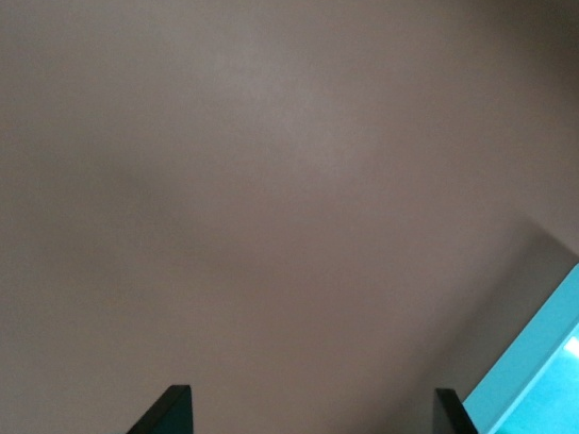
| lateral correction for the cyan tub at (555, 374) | right |
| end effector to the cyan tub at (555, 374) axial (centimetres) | 22.5 |
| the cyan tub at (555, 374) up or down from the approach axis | down |
